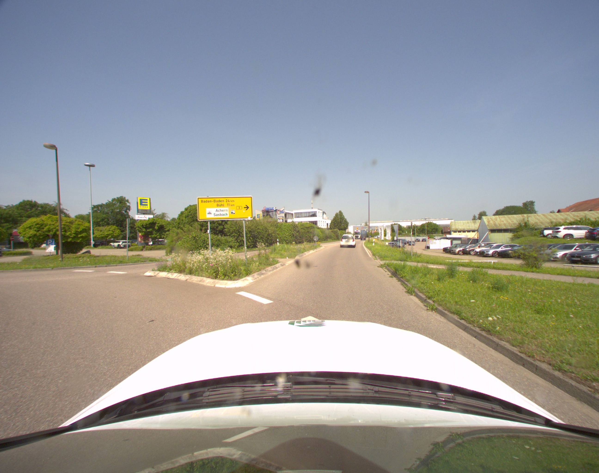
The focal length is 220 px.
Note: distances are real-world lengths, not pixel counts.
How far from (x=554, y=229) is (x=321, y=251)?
30.3 m

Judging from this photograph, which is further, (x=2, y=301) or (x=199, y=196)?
(x=199, y=196)

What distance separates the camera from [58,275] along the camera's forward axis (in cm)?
1096

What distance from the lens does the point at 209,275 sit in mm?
8732

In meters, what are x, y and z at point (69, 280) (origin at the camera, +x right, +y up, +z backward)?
(-9.75, -1.84, -9.32)

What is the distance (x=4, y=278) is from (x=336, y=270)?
50.0 feet

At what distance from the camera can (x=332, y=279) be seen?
7790mm

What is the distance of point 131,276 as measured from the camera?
9.81 meters

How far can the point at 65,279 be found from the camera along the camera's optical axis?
375 inches

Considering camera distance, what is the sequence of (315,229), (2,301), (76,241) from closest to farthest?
(2,301) → (76,241) → (315,229)

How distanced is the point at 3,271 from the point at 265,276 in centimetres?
1696

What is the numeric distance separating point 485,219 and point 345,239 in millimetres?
47239

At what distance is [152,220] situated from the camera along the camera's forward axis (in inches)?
1361

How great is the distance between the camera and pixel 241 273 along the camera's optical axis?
812 centimetres

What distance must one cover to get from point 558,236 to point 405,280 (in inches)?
1342

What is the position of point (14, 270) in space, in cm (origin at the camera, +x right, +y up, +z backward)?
(-1713, -206, -1326)

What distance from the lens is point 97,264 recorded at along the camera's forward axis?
582 inches

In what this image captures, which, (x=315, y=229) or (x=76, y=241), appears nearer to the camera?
(x=76, y=241)

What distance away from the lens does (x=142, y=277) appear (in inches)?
371

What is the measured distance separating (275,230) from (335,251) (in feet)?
44.6

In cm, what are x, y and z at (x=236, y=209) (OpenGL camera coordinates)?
(-330, 126, -1094)

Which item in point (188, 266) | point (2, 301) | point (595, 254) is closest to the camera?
point (2, 301)

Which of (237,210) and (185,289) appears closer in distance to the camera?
(185,289)
